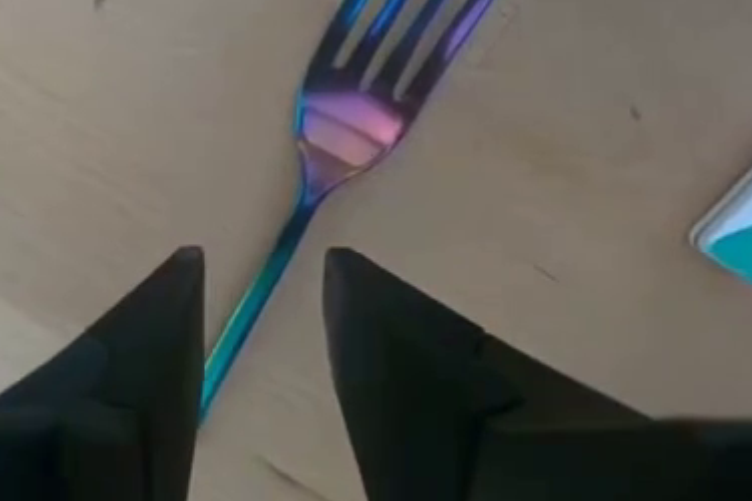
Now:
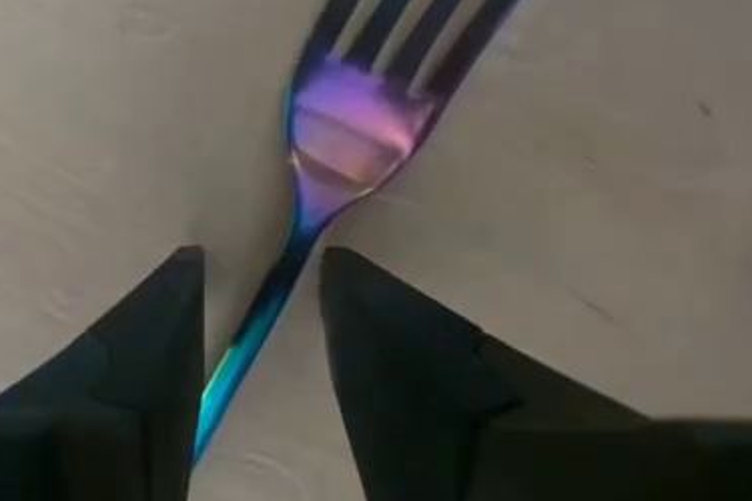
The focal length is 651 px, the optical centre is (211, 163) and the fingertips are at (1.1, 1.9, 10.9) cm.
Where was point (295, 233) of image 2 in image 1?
[299, 204]
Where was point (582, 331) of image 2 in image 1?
[532, 292]
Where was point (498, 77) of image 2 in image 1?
[466, 84]
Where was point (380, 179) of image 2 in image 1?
[368, 163]
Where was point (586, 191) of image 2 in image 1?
[535, 177]
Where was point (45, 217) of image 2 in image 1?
[112, 187]
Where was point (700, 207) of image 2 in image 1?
[629, 193]
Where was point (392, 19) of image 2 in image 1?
[380, 36]
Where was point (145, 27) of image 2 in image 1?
[189, 44]
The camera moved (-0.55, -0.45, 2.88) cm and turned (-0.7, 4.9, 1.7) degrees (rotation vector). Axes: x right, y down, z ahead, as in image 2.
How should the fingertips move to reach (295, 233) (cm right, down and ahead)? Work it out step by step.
Match in image 1: (299, 204)
Lens distortion: small
Without the rotation = (299, 204) rotated by (0.7, -4.9, -1.7) degrees = (244, 194)
Disparity in x = 244 - 295 = -51 px
Pixels from centre = 244 - 211 = 33 px
Depth = (focal length * move right - pixels from centre * move ahead) / disparity = (651 * (-0.55) - 33 * 2.88) / (-51) = (-358.05 - 95.04) / (-51) = -453.09 / (-51) = 8.9 cm
Right of the camera = (x - centre x) * depth / focal length = (295 - 211) * 8.9 / 651 = 1.1 cm
Down from the camera = (y - centre y) * depth / focal length = (233 - 163) * 8.9 / 651 = 1.0 cm
Offset = (right, down, depth) - fingertips = (1.1, 1.0, 8.9) - (1.1, 1.9, 10.9) = (0.0, -0.9, -2.0) cm
Between the fingers? maybe
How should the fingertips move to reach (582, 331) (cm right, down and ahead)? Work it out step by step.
Match in image 1: (532, 292)
Lens distortion: small
Without the rotation = (532, 292) rotated by (0.7, -4.9, -1.7) degrees = (468, 271)
Disparity in x = 468 - 582 = -114 px
Pixels from centre = 468 - 211 = 257 px
Depth = (focal length * move right - pixels from centre * move ahead) / disparity = (651 * (-0.55) - 257 * 2.88) / (-114) = (-358.05 - 740.16) / (-114) = -1098.21 / (-114) = 9.6 cm
Right of the camera = (x - centre x) * depth / focal length = (582 - 211) * 9.6 / 651 = 5.5 cm
Down from the camera = (y - centre y) * depth / focal length = (331 - 163) * 9.6 / 651 = 2.5 cm
Offset = (right, down, depth) - fingertips = (5.5, 2.5, 9.6) - (1.1, 1.9, 10.9) = (4.4, 0.6, -1.3) cm
Between the fingers? maybe
